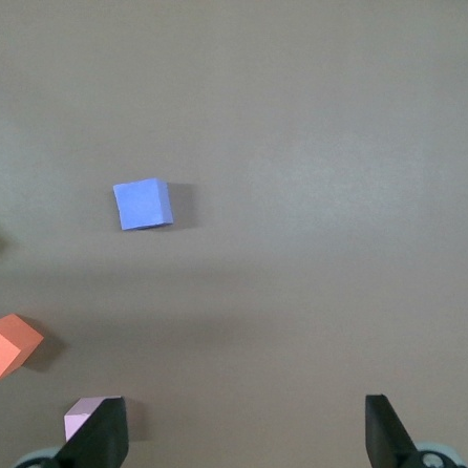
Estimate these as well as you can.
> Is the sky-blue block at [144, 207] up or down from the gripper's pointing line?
Up.
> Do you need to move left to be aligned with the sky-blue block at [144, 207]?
Yes.
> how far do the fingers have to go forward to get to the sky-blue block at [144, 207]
399 millimeters.
